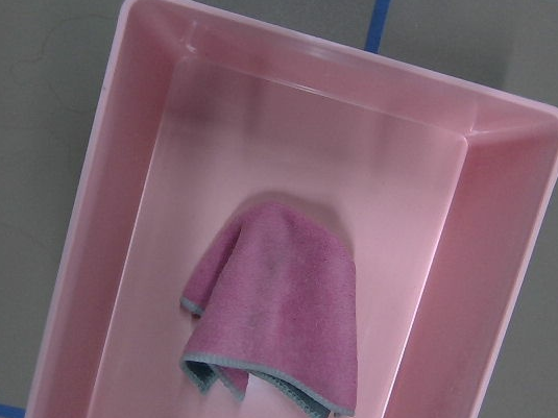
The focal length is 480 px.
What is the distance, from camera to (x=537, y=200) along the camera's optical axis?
0.27m

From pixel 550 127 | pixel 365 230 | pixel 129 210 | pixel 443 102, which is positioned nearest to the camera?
pixel 550 127

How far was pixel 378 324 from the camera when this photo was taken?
371 millimetres

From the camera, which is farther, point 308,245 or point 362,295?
point 362,295

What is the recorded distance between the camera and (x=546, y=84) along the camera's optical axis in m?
0.36

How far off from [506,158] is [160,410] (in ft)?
1.02

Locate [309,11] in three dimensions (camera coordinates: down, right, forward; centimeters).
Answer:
(-14.2, 2.2, 34.8)

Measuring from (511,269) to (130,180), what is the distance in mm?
244

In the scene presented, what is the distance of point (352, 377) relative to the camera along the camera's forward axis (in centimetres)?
34.0

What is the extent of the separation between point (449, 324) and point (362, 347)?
0.07 m

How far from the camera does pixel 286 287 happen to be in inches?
13.32

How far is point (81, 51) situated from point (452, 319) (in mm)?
320

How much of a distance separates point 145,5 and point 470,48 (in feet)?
0.76

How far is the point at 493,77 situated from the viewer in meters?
0.36

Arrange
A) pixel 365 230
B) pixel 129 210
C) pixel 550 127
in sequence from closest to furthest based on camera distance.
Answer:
pixel 550 127 → pixel 129 210 → pixel 365 230

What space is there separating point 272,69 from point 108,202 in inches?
5.57

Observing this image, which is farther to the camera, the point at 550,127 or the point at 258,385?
the point at 258,385

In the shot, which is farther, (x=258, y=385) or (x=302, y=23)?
(x=258, y=385)

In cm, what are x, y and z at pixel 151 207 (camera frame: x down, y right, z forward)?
(-0.1, -9.5, 35.8)

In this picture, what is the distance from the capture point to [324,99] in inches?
13.88

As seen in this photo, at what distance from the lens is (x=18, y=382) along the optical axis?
0.37 meters

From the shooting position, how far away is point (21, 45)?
34.5cm

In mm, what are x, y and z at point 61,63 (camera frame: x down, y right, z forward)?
(-106, -158, 347)
